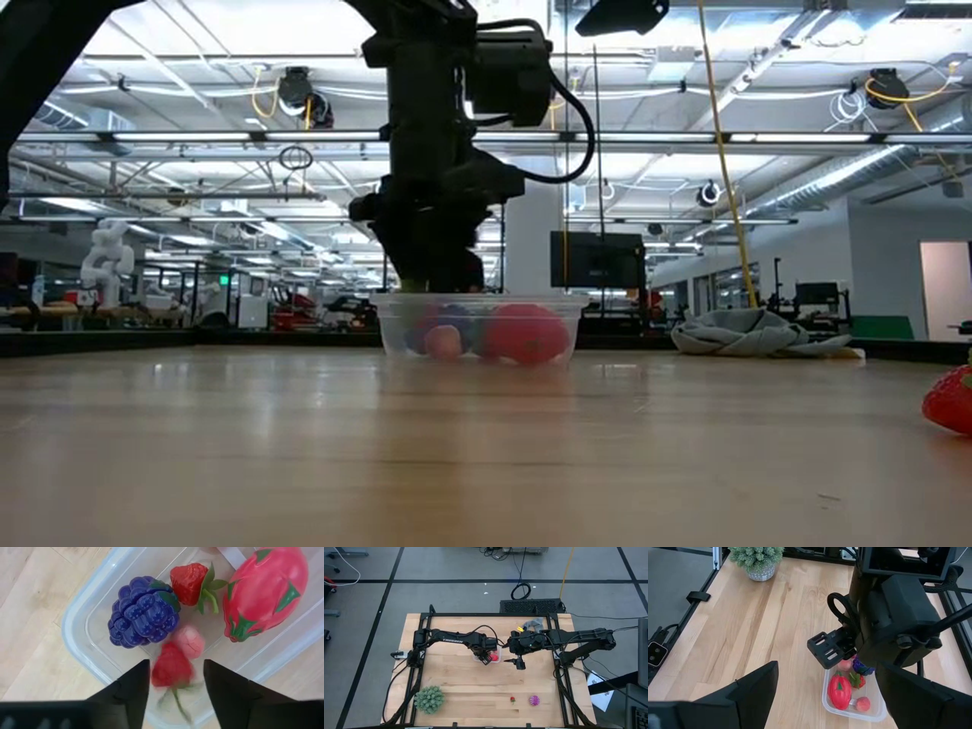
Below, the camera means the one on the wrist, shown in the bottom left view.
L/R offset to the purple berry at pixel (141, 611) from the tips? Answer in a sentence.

The arm's lateral step to align the jaws with the purple berry at pixel (141, 611) is 24 millimetres left.

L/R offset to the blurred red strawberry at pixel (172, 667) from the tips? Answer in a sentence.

The arm's lateral step to align the jaws with the blurred red strawberry at pixel (172, 667) is 4 millimetres left.

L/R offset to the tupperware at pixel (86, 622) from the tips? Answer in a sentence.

The arm's lateral step to align the jaws with the tupperware at pixel (86, 622) is 84 millimetres left.

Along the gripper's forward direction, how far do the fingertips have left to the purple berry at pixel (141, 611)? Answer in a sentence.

Projected onto the approach axis, the distance from the fingertips to the purple berry at pixel (141, 611) comes to 11 millimetres.

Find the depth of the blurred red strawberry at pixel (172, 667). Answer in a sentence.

The blurred red strawberry at pixel (172, 667) is at a depth of 103 millimetres.

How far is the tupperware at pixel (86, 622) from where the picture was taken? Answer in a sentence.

The camera sees the tupperware at pixel (86, 622) at a depth of 158 millimetres.

